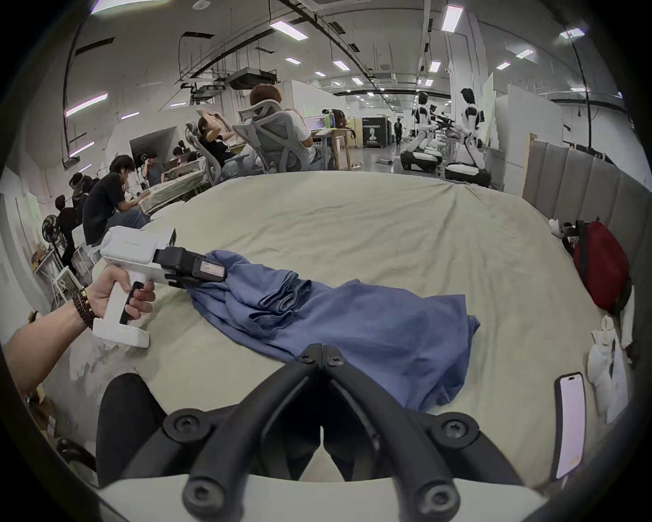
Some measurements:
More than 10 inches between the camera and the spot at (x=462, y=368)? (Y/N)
N
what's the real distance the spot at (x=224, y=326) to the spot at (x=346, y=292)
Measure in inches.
6.8
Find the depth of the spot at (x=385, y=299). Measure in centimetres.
21.6
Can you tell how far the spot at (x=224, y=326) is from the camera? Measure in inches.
9.3
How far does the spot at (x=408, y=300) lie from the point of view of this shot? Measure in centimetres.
20.7
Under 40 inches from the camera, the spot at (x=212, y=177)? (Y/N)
N
